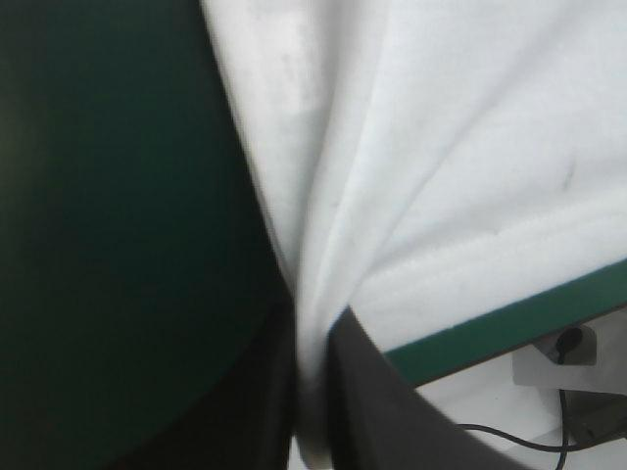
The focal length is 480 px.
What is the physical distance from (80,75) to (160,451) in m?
0.08

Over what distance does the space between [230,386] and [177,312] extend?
56mm

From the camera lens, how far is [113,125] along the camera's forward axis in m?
0.11

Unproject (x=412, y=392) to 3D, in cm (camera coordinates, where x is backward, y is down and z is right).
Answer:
(-7.9, 2.9, 1.7)

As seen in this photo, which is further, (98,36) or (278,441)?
(98,36)

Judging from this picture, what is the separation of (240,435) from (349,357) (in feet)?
0.10

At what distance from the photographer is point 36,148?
0.11m

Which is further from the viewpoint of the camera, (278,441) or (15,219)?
(15,219)

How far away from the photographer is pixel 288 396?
8.9 cm

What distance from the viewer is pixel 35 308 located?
0.12 meters

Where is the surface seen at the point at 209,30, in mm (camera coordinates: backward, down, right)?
(-105, -39, -22)

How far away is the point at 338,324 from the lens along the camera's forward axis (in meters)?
0.10

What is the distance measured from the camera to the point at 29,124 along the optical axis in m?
0.10

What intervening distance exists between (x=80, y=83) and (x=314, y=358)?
77 millimetres

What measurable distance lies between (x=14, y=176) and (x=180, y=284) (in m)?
0.05

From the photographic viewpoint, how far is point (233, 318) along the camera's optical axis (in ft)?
0.45

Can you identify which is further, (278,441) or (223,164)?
(223,164)

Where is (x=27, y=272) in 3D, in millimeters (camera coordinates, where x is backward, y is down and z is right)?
(-117, 15, -67)

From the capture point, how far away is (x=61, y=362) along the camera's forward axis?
128 mm

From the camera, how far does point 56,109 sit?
0.10 meters
